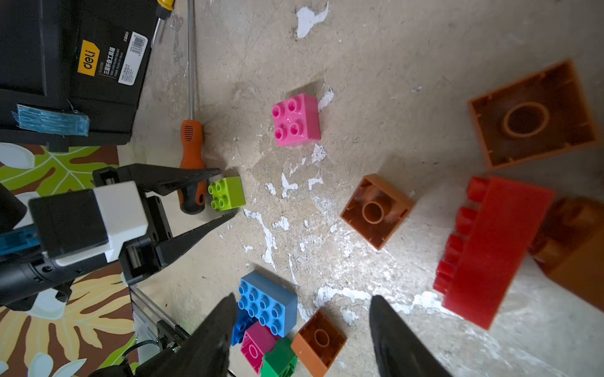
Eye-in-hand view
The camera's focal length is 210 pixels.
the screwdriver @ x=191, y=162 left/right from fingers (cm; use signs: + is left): +13.6
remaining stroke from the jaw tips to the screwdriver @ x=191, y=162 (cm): 18.1
